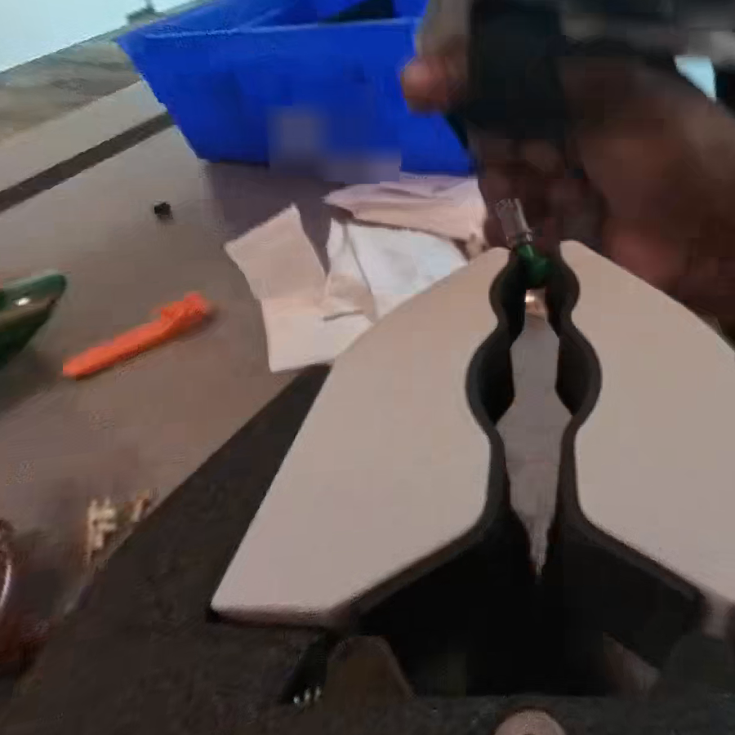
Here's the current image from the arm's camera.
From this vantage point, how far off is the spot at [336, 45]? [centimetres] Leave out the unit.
40.4
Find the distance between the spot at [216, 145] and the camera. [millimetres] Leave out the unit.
560
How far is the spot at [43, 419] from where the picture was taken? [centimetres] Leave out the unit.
37.0
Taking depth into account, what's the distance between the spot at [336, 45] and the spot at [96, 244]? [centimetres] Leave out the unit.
22.6
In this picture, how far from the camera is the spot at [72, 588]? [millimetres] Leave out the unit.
283
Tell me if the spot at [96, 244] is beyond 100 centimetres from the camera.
No.
